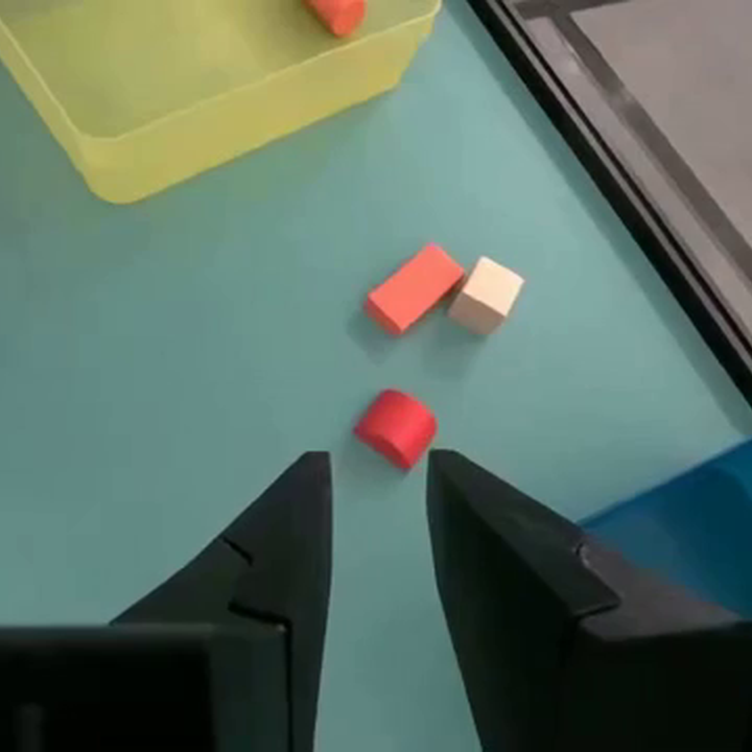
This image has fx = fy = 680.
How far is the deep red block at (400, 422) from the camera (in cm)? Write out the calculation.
Physical size ≈ 3.5 cm
Opposite edges: (380, 454), (416, 400)
Size in pixels = √((416 − 380)² + (454 − 400)²) = 65 px
Distance from the camera = focal length × physical size / size in pixels = 680 × 3.5 / 65 = 36.6 cm
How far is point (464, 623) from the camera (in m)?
0.090
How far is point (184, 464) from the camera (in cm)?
35.5
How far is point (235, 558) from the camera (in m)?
0.070
